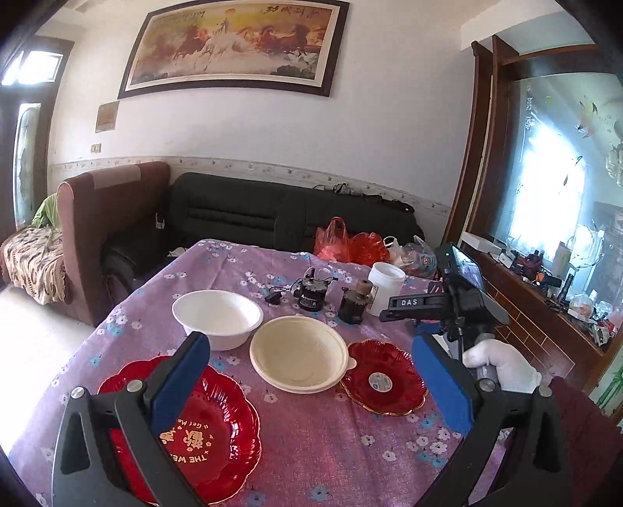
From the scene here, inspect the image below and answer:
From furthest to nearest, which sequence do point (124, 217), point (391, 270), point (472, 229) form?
1. point (472, 229)
2. point (124, 217)
3. point (391, 270)

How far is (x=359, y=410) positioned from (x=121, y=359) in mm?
370

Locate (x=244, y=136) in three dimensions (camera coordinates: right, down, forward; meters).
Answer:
(-0.489, -0.931, 1.544)

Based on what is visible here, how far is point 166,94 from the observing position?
4.339 feet

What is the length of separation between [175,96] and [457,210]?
2386 millimetres

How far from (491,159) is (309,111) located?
4.314 ft

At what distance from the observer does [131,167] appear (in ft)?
3.686

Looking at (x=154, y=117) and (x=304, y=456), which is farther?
(x=154, y=117)

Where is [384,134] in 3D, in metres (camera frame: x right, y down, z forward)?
(0.549, -0.966, 1.561)

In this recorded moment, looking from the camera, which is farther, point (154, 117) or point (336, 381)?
point (154, 117)

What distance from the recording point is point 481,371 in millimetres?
194

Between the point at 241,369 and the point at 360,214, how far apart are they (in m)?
1.380

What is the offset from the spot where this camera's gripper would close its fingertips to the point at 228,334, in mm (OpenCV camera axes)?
(-114, 63, 178)

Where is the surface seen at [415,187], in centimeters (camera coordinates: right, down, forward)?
(83.8, -60.6, 172.9)

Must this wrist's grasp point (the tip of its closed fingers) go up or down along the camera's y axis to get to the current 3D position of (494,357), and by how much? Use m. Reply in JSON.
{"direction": "down", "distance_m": 0.065}

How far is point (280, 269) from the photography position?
66.5cm

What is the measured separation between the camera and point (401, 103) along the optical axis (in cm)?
144.9

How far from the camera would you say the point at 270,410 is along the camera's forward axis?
278mm

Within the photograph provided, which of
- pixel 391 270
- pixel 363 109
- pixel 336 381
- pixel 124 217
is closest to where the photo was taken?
pixel 336 381

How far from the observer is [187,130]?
147.8cm

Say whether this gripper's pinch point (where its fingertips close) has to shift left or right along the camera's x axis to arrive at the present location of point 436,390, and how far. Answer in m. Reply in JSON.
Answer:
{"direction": "right", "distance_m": 0.051}

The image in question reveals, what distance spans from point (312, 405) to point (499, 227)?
66.70 inches

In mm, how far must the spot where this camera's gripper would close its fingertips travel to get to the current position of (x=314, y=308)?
387

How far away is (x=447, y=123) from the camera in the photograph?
1.495 meters

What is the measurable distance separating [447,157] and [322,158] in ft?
3.469

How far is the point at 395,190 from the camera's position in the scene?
1.732 metres

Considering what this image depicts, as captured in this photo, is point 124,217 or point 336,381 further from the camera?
point 124,217
